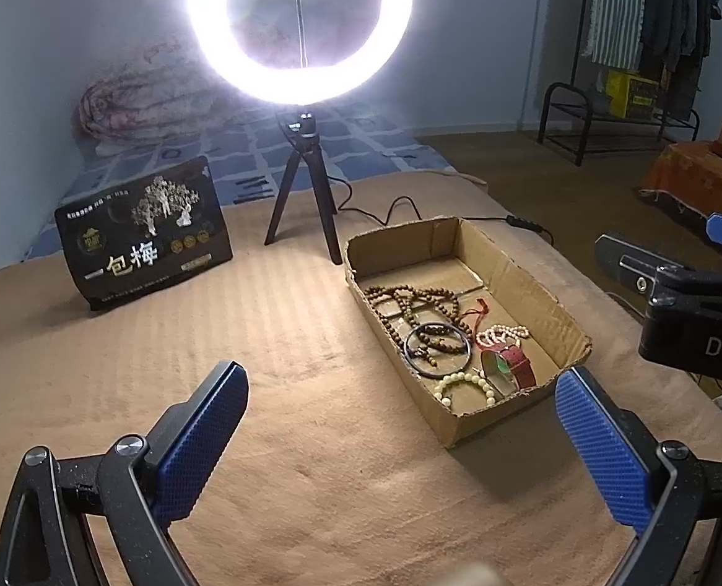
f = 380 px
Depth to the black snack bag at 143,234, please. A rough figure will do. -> 0.45 m
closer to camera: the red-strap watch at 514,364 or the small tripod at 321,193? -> The red-strap watch
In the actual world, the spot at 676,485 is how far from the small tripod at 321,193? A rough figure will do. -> 0.50 m
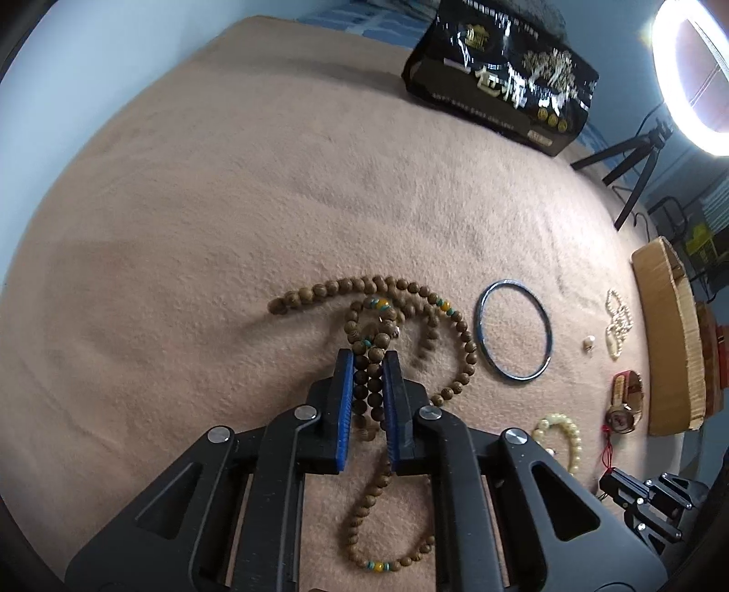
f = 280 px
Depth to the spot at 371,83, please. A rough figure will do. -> 0.25 m
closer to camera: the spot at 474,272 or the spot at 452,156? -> The spot at 474,272
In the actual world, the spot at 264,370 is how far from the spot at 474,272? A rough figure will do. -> 0.14 m
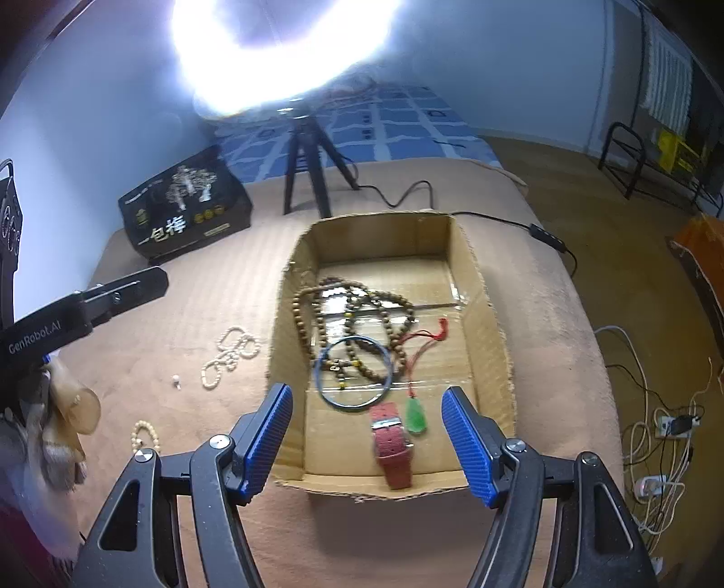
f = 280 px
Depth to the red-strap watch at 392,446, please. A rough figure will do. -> 0.16 m
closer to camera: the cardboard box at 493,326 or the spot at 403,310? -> The cardboard box at 493,326
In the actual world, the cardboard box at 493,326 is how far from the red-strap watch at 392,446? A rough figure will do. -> 0.12 m
